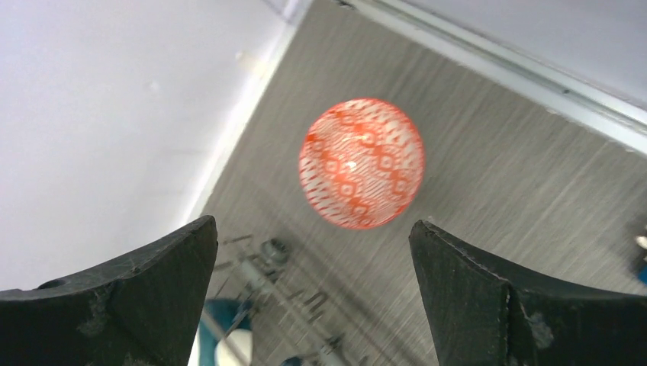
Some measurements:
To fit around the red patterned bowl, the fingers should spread 11.9cm.
